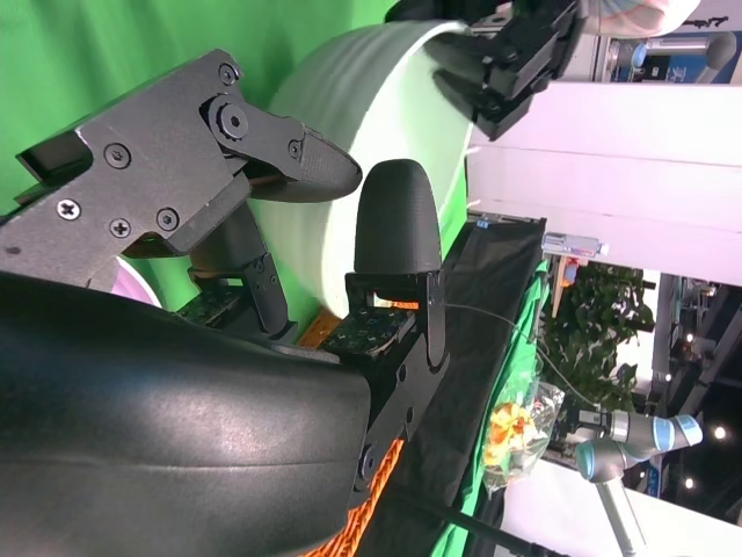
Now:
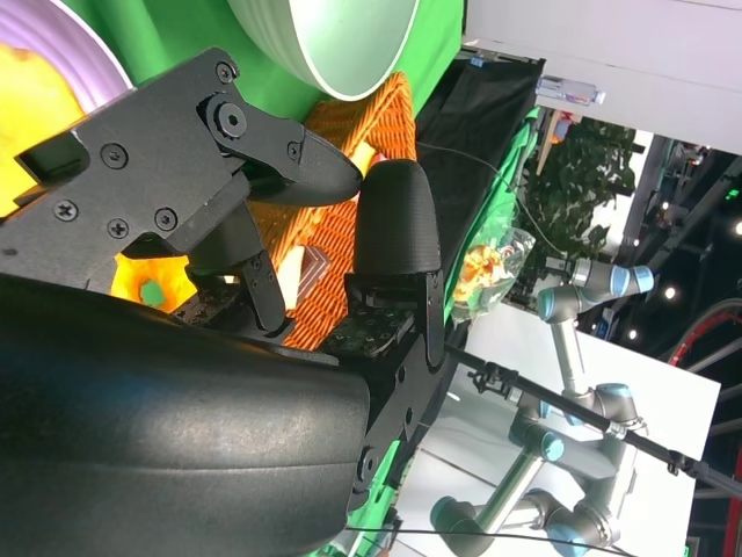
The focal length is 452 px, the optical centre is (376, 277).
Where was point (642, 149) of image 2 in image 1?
[653, 285]
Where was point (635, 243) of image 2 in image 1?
[667, 378]
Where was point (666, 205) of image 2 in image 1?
[690, 338]
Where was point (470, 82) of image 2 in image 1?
[478, 243]
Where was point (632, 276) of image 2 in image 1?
[676, 428]
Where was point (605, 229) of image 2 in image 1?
[633, 367]
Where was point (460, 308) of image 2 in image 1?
[493, 473]
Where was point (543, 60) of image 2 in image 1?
[544, 219]
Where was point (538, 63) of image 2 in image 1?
[540, 222]
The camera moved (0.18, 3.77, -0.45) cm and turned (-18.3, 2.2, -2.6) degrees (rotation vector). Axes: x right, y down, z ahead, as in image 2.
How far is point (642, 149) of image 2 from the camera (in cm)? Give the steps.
Same point in image 1: (653, 285)
Lens distortion: small
Corrected for the turn = (653, 285) rotated by (18.3, -2.2, 2.6) degrees = (643, 151)
Disparity in y = 151 − 149 = 2 px, too small to triangulate
Depth by eye ≈ 408.3 cm
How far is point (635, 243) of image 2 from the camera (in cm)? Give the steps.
Same point in image 1: (667, 378)
Lens distortion: small
Corrected for the turn = (667, 378) rotated by (18.3, -2.2, 2.6) degrees = (635, 243)
Disparity in x = 635 − 635 = 0 px, too small to triangulate
Depth by eye ≈ 495.2 cm
